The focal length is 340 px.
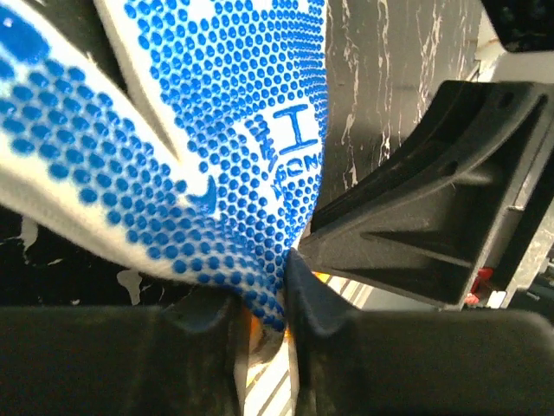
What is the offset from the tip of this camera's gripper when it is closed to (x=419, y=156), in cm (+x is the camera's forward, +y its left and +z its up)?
(1.8, -7.4, 4.6)

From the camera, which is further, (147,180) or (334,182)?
(334,182)

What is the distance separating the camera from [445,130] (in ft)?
0.542

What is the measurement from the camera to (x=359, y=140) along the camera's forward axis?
233 mm

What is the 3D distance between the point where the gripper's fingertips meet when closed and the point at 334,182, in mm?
86

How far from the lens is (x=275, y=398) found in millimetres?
214

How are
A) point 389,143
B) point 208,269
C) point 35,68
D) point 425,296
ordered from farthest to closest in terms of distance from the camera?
1. point 389,143
2. point 425,296
3. point 208,269
4. point 35,68

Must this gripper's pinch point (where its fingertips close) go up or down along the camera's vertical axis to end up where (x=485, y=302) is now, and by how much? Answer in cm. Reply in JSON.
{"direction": "down", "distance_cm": 2.4}

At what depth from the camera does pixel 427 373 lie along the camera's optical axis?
30 mm

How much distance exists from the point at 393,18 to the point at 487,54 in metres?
0.440

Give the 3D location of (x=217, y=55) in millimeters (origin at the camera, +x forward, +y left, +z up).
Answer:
(109, 17, 50)

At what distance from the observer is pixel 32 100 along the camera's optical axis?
7.0 centimetres

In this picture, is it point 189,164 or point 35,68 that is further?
point 189,164

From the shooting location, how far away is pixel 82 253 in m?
0.095

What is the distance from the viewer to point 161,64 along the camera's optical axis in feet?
0.315

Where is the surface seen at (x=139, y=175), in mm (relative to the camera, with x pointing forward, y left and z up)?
(88, 34, 9)

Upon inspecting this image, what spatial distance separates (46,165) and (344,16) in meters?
0.169

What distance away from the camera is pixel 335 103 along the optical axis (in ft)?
0.635

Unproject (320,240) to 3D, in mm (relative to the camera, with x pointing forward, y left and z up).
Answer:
(160, -24, -14)

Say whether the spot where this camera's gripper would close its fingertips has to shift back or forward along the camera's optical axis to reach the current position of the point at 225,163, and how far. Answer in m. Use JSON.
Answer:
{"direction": "back", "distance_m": 0.039}

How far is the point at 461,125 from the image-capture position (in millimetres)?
162

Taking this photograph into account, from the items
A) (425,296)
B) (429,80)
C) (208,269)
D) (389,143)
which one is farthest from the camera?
(429,80)

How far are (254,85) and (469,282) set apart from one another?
12.5 centimetres

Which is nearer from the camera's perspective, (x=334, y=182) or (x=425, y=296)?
(x=425, y=296)

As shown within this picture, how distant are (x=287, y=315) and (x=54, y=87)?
0.085m

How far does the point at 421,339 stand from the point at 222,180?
85 millimetres

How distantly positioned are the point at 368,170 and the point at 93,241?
21.3 centimetres
